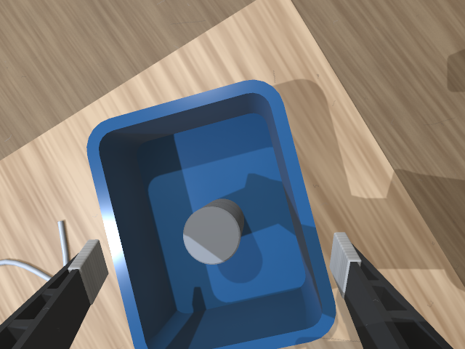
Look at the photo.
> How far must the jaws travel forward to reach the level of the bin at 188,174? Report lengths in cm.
about 10.9 cm
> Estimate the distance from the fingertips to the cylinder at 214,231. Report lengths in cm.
about 4.4 cm
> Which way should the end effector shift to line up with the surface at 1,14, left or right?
left
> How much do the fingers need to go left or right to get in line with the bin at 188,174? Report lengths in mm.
left by 28 mm
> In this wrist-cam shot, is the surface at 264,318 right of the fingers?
yes
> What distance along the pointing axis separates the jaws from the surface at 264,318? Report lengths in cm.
about 3.4 cm
